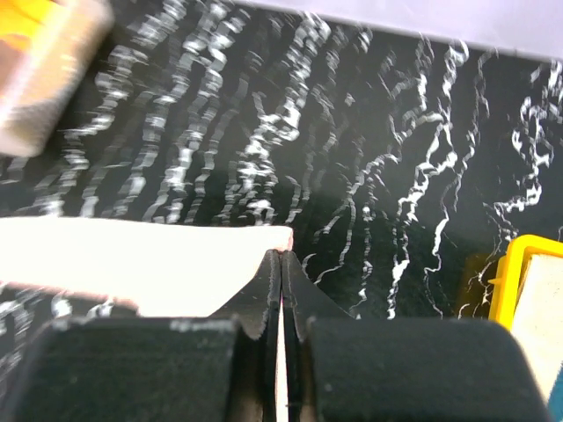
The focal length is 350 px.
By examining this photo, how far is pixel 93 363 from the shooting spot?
32mm

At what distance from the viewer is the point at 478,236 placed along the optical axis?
1.377ft

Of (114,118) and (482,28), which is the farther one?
(114,118)

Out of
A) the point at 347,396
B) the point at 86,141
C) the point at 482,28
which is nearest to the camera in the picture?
the point at 347,396

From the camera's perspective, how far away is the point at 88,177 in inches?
19.59

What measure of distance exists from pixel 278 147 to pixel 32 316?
399 mm

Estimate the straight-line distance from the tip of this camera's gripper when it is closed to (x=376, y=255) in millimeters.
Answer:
302

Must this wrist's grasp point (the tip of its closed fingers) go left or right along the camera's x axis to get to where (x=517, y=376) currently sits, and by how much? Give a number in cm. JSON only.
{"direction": "right", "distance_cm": 2.3}

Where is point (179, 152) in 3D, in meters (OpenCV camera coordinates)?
(-0.152, -0.089, 0.493)

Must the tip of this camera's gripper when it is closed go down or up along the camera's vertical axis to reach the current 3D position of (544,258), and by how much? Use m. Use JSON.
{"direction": "down", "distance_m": 0.025}

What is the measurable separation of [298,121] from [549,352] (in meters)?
0.39

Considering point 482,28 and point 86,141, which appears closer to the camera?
point 482,28

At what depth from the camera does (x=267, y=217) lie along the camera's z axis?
45.4 centimetres

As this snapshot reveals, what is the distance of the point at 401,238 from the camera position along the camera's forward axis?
42.9 centimetres

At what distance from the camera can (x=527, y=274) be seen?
34.8 centimetres

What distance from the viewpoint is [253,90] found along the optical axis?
50.8 cm

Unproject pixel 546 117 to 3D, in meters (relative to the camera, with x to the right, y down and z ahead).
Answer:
(0.347, -0.129, 0.451)

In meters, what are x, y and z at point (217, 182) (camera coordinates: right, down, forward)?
(-0.093, -0.045, 0.475)

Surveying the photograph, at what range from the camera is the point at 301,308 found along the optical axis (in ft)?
0.28

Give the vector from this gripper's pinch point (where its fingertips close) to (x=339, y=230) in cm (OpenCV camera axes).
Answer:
(7.2, 0.1, 29.0)

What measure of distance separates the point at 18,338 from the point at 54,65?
371 millimetres

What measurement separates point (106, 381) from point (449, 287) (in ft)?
1.44

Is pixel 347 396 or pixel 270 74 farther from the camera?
pixel 270 74

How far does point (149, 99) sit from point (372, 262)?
0.41 m

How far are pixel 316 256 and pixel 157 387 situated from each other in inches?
16.08

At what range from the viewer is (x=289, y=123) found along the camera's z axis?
487 millimetres

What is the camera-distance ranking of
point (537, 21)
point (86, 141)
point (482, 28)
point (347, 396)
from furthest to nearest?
point (86, 141) → point (482, 28) → point (537, 21) → point (347, 396)
